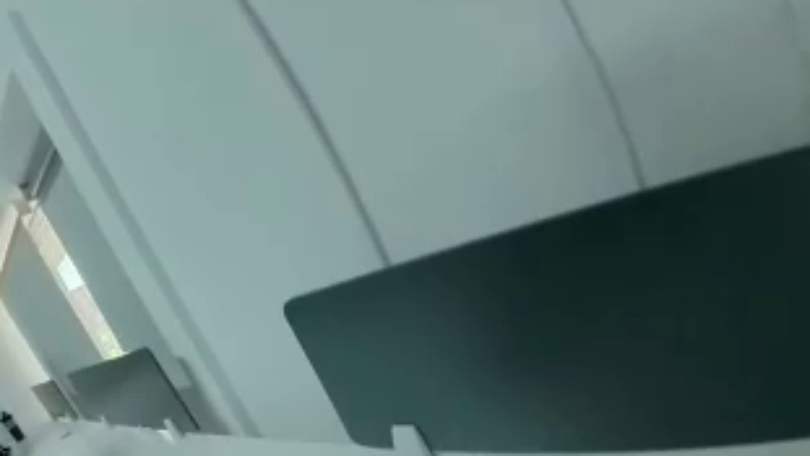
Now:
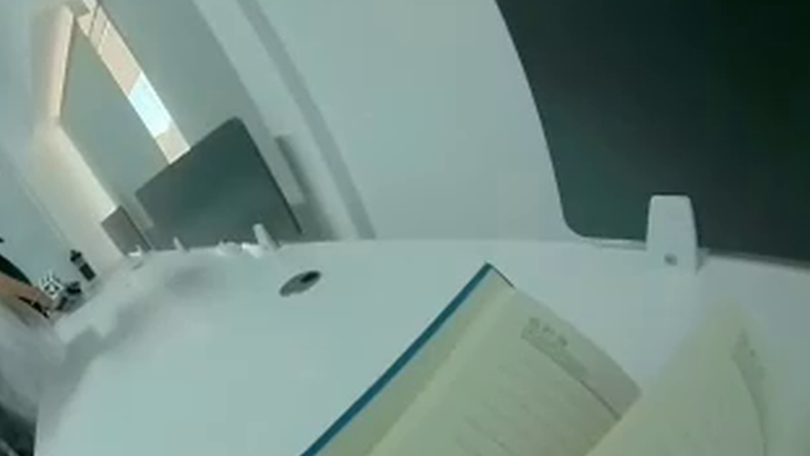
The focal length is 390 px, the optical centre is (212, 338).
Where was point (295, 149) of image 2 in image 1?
[192, 368]
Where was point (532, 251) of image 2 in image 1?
[340, 454]
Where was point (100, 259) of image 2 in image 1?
[30, 421]
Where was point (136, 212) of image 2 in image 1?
[64, 384]
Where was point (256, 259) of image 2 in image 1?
[170, 444]
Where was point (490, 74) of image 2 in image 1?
hidden
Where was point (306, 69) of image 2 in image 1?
[195, 314]
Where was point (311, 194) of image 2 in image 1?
[205, 399]
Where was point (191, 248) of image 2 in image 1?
[115, 425]
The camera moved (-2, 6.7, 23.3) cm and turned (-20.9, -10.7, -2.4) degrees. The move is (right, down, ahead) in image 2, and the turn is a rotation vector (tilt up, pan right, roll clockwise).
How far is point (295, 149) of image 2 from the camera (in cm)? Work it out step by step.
Same point in image 1: (192, 368)
Lens distortion: too large to triangulate
Estimated depth ≈ 62.9 cm
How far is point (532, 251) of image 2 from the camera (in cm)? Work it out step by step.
Same point in image 1: (340, 454)
Lens distortion: too large to triangulate
Estimated depth ≈ 32.5 cm
